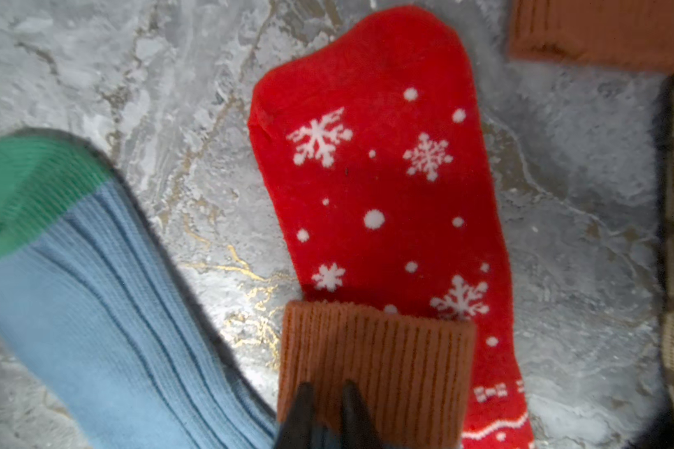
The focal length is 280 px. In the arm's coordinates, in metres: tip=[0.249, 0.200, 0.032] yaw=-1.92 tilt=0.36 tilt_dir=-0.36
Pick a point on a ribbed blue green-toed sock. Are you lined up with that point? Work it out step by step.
Ribbed blue green-toed sock: pixel (89, 307)
Going straight down, the gripper lands at: (334, 400)
Error right in the image ≈ -0.104 m
Error up in the image ≈ 0.022 m
Image right, in the arm's axes = (cos(yaw), sin(yaw)) = (cos(-1.92), sin(-1.92)) = (-0.342, -0.940)
Image up, in the arm's axes = (-sin(yaw), cos(yaw)) = (0.940, -0.342)
Move = error right × image right + error up × image up = -0.104 × (-0.342, -0.940) + 0.022 × (0.940, -0.342) = (0.056, 0.090) m
New position = tip + move = (0.249, 0.200) + (0.056, 0.090) = (0.305, 0.290) m
Distance to move = √(0.056² + 0.090²) = 0.106 m
Lined up (within 0.02 m)? 0.106 ≥ 0.02, so no
